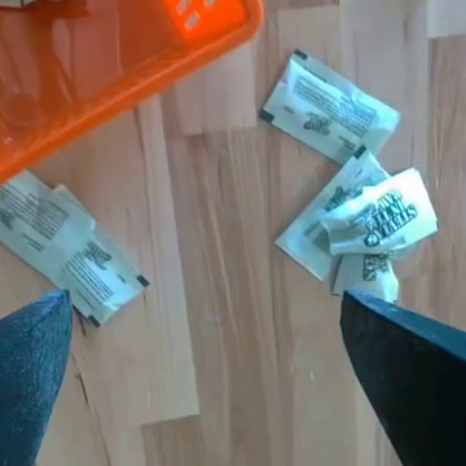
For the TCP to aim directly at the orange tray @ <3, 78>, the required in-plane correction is 3.2 in left and 2.2 in up.
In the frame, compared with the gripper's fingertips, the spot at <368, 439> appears lower.
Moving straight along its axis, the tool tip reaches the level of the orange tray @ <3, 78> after 3.6 in.
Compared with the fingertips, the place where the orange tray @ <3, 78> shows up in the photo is higher.
